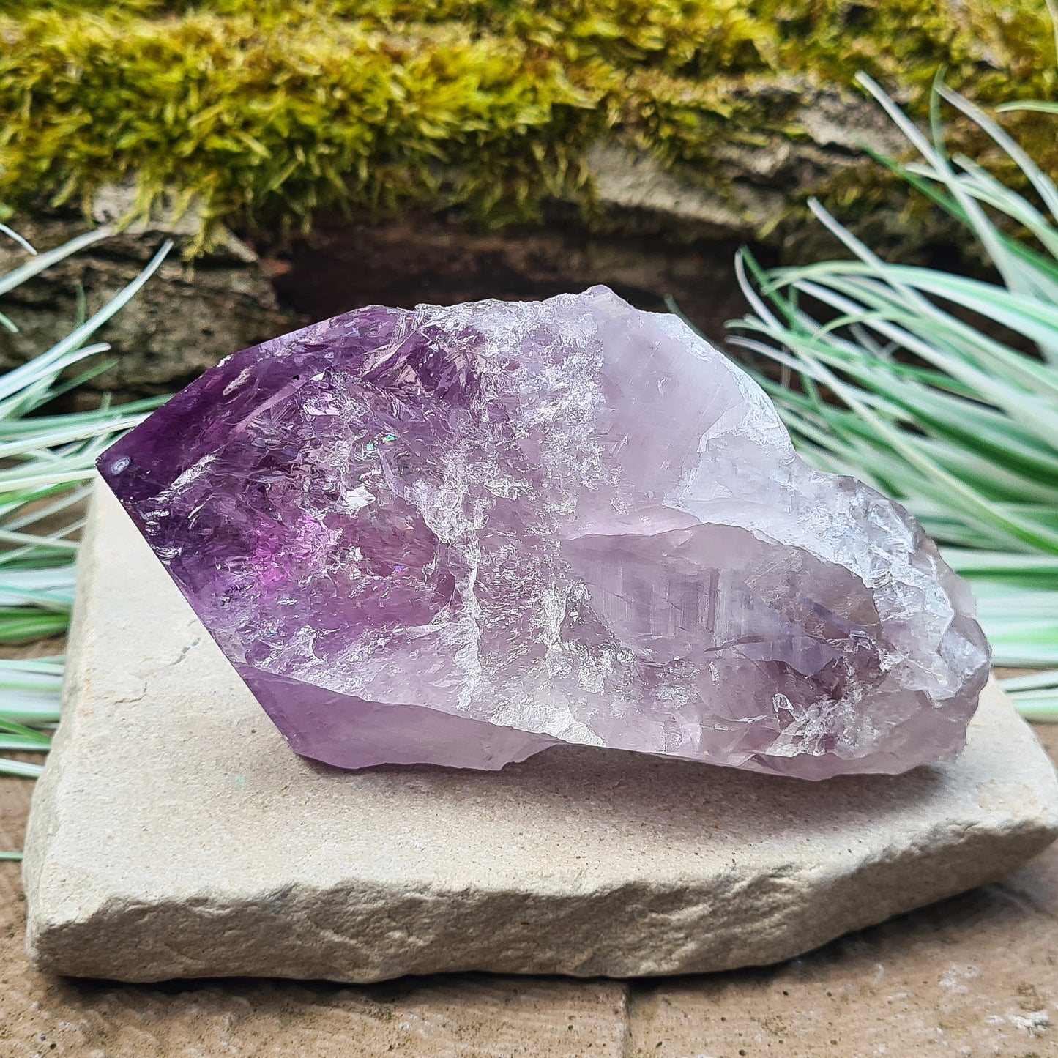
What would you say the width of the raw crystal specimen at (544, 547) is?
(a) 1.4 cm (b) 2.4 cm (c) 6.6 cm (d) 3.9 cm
c
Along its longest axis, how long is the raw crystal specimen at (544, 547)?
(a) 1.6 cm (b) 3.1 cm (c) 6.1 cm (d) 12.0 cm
d
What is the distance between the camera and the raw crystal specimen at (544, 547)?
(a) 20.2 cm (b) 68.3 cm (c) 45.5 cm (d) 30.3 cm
a
